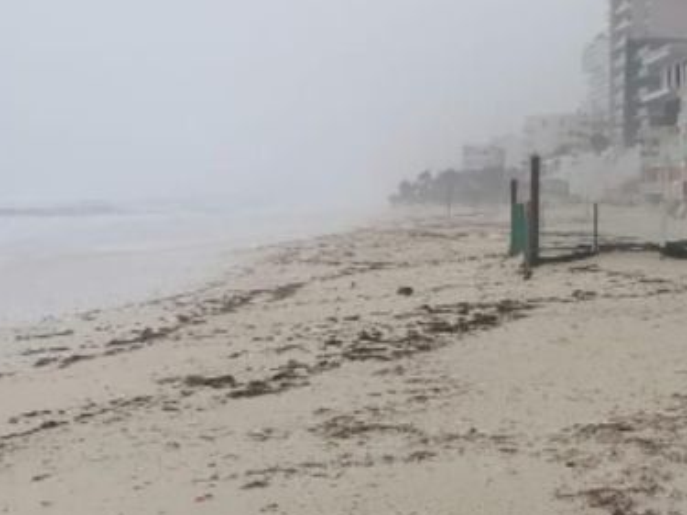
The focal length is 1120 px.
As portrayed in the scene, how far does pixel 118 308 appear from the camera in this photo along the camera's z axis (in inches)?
759

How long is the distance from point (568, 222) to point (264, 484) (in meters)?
32.6

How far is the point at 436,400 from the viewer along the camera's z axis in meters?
8.32

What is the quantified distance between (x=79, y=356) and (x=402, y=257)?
16280 mm

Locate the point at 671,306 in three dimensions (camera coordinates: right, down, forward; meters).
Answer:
(3.95, 0.60, 13.13)

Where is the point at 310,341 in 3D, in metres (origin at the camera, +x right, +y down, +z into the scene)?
(-0.33, 0.91, 12.37)

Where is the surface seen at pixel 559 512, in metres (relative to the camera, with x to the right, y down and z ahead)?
(1.03, 1.22, 5.29)

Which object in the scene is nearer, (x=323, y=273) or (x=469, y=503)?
(x=469, y=503)

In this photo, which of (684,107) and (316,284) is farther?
(684,107)

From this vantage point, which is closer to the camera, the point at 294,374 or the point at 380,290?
the point at 294,374

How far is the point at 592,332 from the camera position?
37.2 feet

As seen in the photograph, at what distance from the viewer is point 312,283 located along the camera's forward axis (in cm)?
2184

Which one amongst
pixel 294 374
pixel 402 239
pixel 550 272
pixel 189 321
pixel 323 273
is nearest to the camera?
pixel 294 374

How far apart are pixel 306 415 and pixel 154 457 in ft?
4.23

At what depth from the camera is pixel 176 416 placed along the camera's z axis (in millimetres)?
8507

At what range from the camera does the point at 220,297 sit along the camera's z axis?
20.1m

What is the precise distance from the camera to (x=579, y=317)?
12612 millimetres

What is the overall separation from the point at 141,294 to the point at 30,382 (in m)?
10.9

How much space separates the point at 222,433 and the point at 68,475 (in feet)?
3.63

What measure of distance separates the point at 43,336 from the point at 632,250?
10558 millimetres

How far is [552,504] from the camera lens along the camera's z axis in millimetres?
5416

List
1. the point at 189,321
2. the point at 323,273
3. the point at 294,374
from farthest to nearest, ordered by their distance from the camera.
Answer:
1. the point at 323,273
2. the point at 189,321
3. the point at 294,374

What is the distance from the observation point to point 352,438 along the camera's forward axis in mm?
7188
